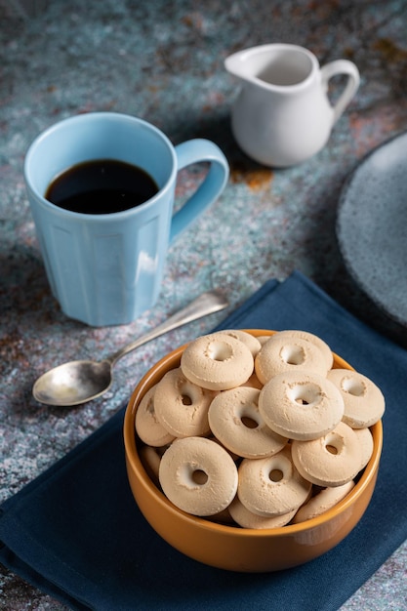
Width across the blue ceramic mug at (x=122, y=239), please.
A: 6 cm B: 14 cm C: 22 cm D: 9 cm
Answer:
D
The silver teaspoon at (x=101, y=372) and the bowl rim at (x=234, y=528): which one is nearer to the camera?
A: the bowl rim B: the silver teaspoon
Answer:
A
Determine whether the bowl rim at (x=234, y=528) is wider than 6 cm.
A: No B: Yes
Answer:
B
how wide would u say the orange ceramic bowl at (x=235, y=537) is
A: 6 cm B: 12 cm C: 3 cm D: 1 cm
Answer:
B
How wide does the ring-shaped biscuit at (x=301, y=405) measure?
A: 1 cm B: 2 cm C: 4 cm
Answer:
C
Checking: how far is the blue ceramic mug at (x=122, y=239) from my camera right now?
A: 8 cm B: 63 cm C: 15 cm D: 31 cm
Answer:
B
